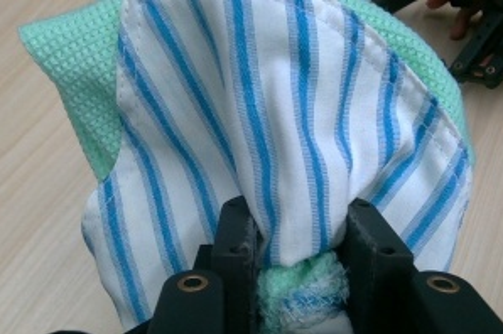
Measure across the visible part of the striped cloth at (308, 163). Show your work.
Real span ~ 10.0 cm
Endpoints: (117, 163), (470, 163)
Apparent span = 470 - 117 = 353 px
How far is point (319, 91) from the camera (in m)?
0.089
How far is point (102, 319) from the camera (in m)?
0.220
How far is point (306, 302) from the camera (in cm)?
8.5
